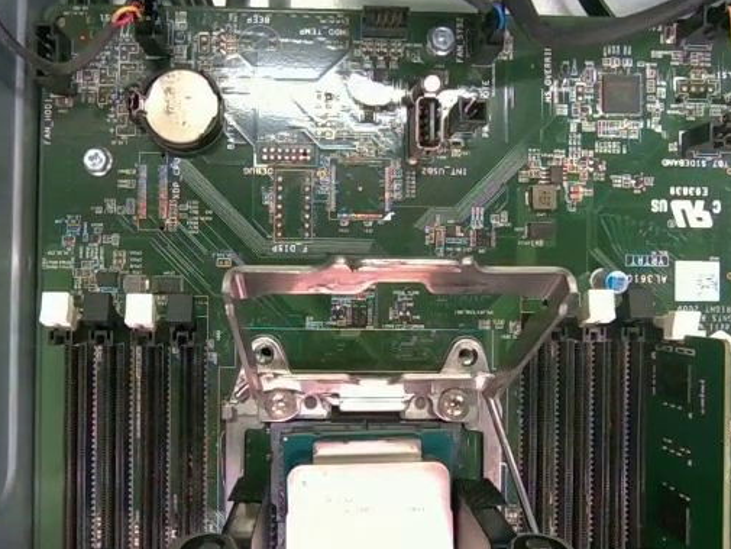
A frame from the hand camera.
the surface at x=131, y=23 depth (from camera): 15.7 cm
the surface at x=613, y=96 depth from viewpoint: 16.9 cm
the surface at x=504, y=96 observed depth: 16.6 cm
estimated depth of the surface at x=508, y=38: 16.7 cm
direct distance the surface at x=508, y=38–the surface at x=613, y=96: 3.4 cm
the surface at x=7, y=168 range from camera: 14.4 cm
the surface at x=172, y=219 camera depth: 15.7 cm
